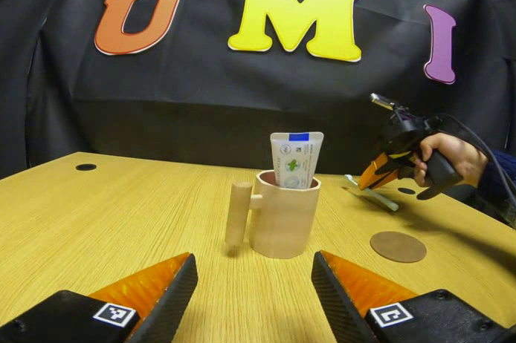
[request] Which is further off, the white toothpaste tube or the round brown coaster?
[reply] That would be the round brown coaster.
[request] teleop here, will the white toothpaste tube fit between the pads at 0.09 metres open?
[reply] Yes
[request] Looking at this photo, what's the depth of the wooden table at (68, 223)? No need to be exact.
[reply] Looks like 0.21 metres.
[request] In this image, which is closer: the pale wooden cup or the toothbrush?
[reply] Looks like the pale wooden cup.
